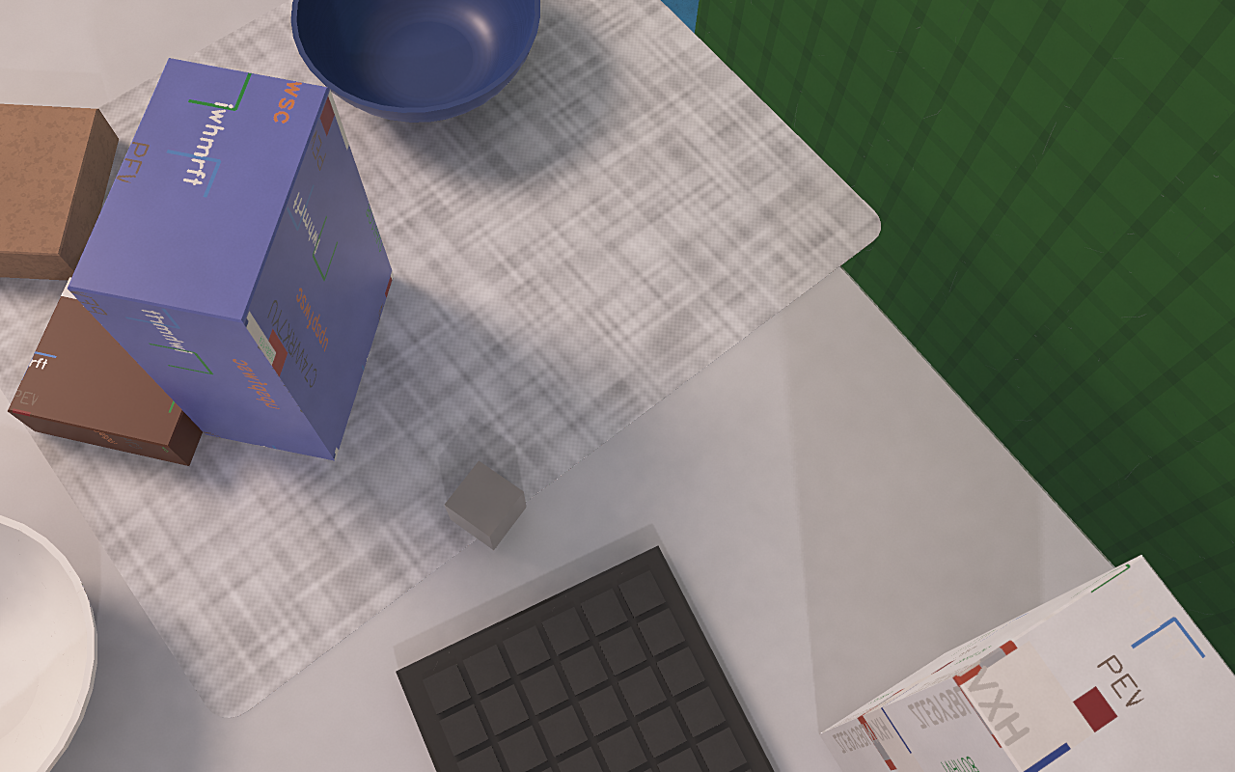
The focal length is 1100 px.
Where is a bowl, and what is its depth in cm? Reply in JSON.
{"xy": [415, 52], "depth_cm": 61.9}
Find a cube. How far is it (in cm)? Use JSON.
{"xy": [485, 505], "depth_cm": 49.8}
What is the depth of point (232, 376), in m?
0.444
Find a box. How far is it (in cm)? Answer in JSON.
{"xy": [241, 258], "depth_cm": 39.6}
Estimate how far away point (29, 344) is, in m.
0.549
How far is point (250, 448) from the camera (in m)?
0.532
